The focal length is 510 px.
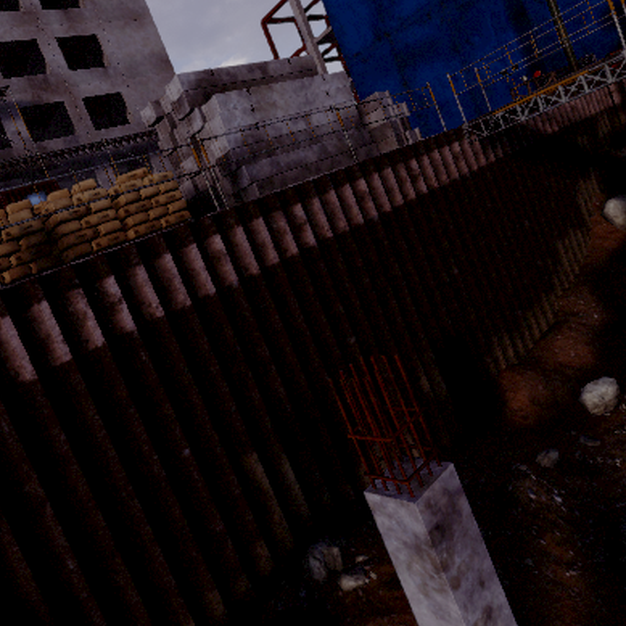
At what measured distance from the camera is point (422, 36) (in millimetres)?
30958

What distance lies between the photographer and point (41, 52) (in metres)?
30.6

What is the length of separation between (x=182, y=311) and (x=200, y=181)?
431 cm

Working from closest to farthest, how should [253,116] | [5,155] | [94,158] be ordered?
1. [253,116]
2. [5,155]
3. [94,158]

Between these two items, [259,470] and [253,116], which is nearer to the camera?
[259,470]

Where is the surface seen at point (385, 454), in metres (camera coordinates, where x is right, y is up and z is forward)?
(0.61, -1.21, 4.63)

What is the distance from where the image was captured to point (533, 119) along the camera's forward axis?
16700mm

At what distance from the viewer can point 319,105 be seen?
37.8ft

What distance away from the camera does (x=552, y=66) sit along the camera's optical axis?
89.1 ft

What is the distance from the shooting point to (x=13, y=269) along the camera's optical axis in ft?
24.8

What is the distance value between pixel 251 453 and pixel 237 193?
206 inches

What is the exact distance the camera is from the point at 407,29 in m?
31.4

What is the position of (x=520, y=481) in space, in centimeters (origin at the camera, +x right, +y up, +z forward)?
(335, -272, 894)

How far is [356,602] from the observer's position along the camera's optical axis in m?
7.69

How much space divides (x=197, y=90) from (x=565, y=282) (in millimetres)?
12348

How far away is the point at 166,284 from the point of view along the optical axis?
26.5ft

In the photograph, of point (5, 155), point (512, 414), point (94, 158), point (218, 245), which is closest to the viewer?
point (218, 245)

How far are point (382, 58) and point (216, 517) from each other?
32.8 meters

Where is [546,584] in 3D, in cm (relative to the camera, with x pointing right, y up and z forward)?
(317, -370, 766)

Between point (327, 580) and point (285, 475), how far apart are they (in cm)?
175

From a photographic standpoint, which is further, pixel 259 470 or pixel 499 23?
pixel 499 23

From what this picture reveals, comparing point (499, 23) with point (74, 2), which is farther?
point (74, 2)

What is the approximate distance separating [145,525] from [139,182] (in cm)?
564
